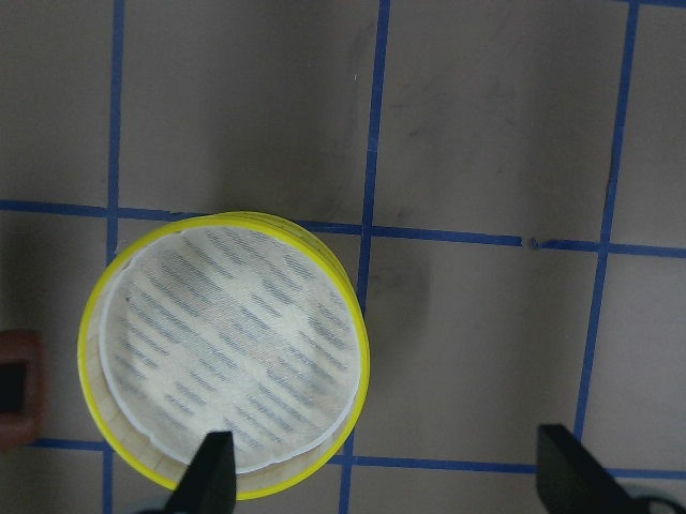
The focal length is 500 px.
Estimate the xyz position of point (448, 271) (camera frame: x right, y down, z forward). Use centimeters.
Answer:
(9.8, 1.8, 49.1)

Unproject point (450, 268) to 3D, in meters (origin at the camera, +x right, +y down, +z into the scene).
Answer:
(0.100, 0.014, 0.491)

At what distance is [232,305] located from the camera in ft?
1.315

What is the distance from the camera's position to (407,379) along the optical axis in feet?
1.651

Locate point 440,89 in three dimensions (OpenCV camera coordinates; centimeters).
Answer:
(8.6, -15.6, 47.0)

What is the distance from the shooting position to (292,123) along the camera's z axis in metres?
0.469

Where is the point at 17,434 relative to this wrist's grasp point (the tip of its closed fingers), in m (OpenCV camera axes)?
(-0.192, 0.039, 0.108)

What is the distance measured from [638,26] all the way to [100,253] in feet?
1.835

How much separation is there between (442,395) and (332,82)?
1.076ft

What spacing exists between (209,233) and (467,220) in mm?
246

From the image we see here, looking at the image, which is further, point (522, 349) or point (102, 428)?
point (522, 349)

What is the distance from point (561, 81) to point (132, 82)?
404 millimetres

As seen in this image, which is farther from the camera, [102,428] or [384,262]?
[384,262]

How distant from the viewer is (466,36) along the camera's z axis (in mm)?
465

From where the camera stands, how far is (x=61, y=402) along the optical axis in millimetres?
493

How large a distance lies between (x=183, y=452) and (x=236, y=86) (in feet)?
1.069

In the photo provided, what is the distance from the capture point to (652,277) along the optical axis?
49.9 cm

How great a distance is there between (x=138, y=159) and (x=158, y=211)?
2.05 inches

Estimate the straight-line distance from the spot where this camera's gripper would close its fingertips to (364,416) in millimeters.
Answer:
363

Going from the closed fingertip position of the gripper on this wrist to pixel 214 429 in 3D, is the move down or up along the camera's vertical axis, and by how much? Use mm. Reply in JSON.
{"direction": "down", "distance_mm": 86}

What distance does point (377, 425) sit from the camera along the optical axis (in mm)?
508

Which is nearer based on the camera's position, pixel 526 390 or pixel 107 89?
pixel 107 89

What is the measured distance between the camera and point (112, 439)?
1.220 feet

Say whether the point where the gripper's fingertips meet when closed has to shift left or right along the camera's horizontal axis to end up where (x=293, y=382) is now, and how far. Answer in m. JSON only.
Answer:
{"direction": "left", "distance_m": 0.057}

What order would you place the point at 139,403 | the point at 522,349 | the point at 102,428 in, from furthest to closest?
the point at 522,349 → the point at 139,403 → the point at 102,428

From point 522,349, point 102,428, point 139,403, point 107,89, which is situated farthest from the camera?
point 522,349

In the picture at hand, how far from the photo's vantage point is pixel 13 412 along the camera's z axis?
264 mm
